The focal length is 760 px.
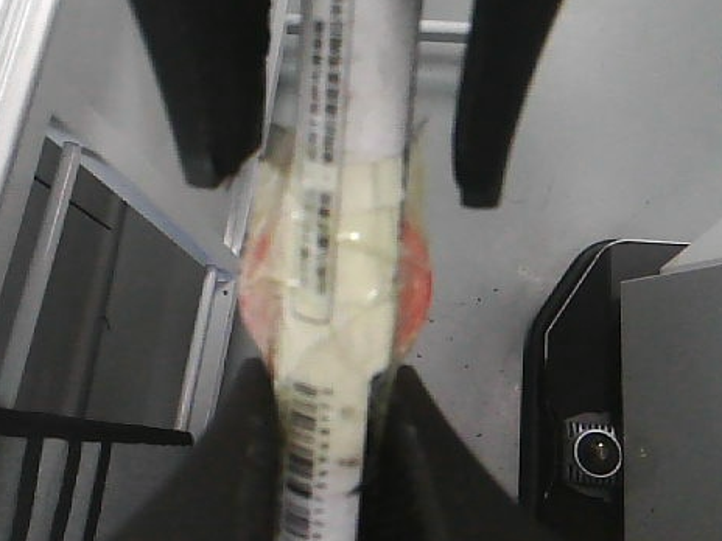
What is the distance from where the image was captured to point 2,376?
35.5 centimetres

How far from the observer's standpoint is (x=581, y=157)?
1111 mm

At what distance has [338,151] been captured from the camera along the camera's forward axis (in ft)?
0.285

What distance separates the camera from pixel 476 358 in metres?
1.037

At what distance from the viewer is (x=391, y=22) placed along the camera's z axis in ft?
0.275

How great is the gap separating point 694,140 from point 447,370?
0.485 meters

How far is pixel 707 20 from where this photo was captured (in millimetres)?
1153

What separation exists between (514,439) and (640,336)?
25.8 centimetres

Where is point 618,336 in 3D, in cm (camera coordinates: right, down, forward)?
(29.1, 7.3, 89.7)

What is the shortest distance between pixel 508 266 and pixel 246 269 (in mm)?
991

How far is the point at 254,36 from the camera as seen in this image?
95 millimetres

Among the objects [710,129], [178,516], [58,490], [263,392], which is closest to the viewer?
[178,516]

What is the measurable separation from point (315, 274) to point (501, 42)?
3.4cm

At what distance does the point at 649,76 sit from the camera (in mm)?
1136

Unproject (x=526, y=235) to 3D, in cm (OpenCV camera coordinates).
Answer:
(23.2, -5.0, 108.4)

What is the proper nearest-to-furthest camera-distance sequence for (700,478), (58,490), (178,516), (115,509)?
1. (178,516)
2. (58,490)
3. (115,509)
4. (700,478)

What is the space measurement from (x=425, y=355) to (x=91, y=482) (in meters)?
0.657

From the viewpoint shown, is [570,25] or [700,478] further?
[570,25]

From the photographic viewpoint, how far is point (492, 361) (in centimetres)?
103.4

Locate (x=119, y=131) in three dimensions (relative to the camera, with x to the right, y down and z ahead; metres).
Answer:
(-0.137, -0.078, 0.425)

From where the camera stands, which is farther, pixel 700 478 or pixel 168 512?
pixel 700 478

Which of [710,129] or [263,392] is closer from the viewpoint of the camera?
[263,392]

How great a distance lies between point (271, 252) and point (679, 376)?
699mm
